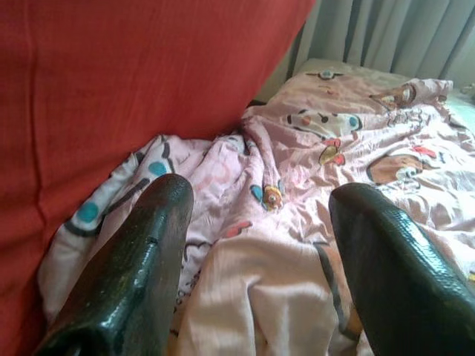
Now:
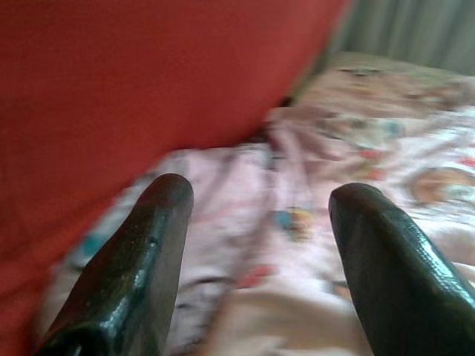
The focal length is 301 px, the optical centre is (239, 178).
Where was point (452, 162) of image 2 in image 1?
[404, 150]
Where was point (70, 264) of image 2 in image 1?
[72, 226]
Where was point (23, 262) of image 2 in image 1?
[39, 213]
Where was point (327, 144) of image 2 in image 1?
[294, 135]
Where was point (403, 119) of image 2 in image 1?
[361, 114]
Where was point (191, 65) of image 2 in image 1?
[179, 52]
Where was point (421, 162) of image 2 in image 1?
[377, 150]
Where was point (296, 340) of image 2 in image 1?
[271, 276]
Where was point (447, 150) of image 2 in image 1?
[401, 140]
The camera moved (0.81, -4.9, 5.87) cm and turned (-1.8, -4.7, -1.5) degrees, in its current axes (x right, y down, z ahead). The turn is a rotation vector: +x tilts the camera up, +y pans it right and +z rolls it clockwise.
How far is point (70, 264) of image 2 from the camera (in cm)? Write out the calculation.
Match in image 1: (72, 226)
Lens distortion: small
Corrected for the turn = (72, 226) rotated by (1.8, 4.7, 1.5) degrees = (103, 211)
Shift in y = 211 - 264 = -53 px
Pixels from centre = 211 - 178 = 33 px
Depth = (focal length × move down - pixels from centre × move ahead) / shift = (301 × (-4.9) - 33 × 5.87) / (-53) = (-1474.9 - 193.71) / (-53) = -1668.61 / (-53) = 31.5 cm
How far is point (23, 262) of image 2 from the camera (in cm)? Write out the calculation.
Match in image 1: (39, 213)
Lens distortion: small
Corrected for the turn = (39, 213) rotated by (1.8, 4.7, 1.5) degrees = (73, 197)
Shift in y = 197 - 262 = -65 px
Pixels from centre = 197 - 178 = 19 px
Depth = (focal length × move down - pixels from centre × move ahead) / shift = (301 × (-4.9) - 19 × 5.87) / (-65) = (-1474.9 - 111.53) / (-65) = -1586.43 / (-65) = 24.4 cm
